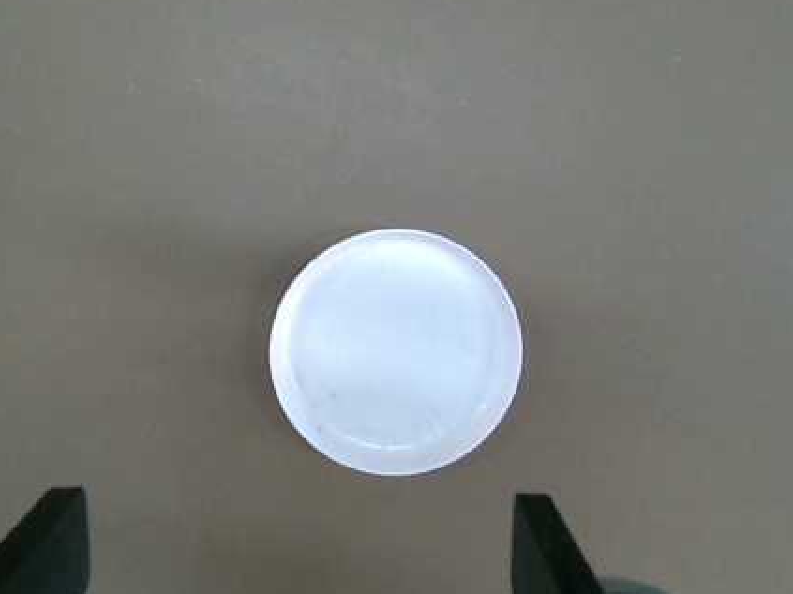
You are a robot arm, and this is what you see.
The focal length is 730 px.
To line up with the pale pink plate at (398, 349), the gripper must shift right.
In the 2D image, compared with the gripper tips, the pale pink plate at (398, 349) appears higher.
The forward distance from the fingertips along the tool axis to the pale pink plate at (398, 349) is 15 inches.
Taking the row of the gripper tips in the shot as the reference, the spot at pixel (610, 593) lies below it.
